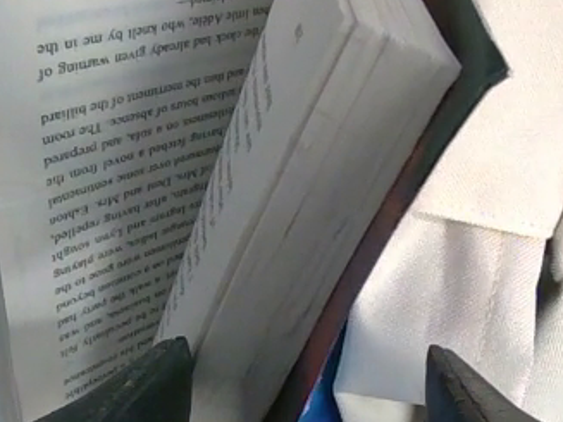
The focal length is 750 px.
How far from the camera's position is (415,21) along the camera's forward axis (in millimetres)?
118

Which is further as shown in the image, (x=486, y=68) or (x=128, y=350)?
(x=128, y=350)

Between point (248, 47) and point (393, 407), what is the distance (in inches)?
5.99

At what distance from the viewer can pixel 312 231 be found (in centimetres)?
13.2

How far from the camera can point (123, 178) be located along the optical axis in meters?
0.190

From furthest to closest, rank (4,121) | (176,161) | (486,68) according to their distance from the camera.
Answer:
(176,161) > (4,121) > (486,68)

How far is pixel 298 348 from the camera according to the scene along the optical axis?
0.151m

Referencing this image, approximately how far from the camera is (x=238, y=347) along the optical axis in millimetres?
148

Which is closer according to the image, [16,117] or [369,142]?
[369,142]

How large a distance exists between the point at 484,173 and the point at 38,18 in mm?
120

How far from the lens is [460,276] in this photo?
0.219 m

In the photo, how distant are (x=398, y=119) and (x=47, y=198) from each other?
9.9 centimetres

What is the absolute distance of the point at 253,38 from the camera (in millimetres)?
191

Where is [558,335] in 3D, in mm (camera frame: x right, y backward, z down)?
(91, -235, 41)

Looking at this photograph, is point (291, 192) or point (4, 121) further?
point (4, 121)

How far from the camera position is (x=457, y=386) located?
11.2 centimetres

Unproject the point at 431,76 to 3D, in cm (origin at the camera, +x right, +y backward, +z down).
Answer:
(2.3, -11.5, -2.0)

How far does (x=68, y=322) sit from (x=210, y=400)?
2.63 inches

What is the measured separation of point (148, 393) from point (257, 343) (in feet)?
0.122

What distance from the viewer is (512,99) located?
7.82 inches

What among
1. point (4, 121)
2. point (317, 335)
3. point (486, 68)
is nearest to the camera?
point (486, 68)

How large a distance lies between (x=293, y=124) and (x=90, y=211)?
3.39 inches

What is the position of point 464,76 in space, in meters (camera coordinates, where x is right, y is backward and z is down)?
(0.029, -0.117, -0.021)
